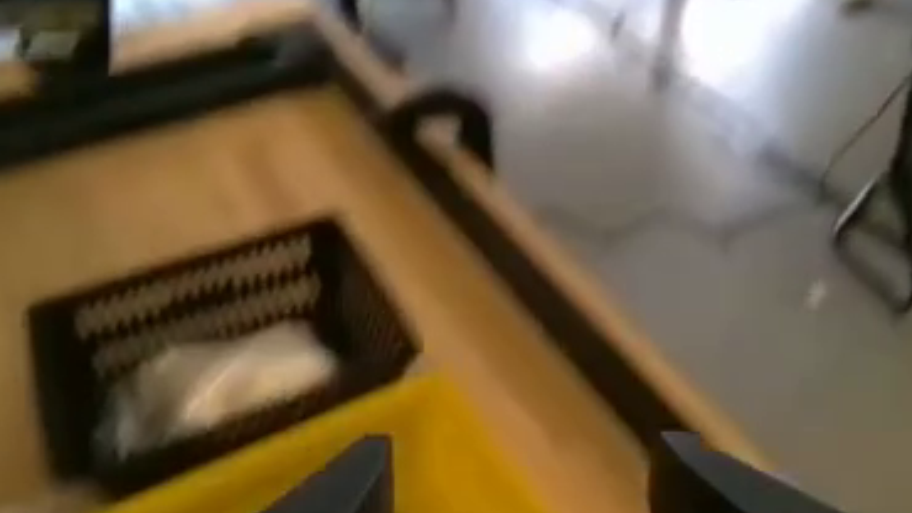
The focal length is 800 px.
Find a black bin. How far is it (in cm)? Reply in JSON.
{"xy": [292, 274], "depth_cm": 41.5}
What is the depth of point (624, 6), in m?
2.664
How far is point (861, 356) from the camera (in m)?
1.529
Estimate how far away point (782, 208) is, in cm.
186.4
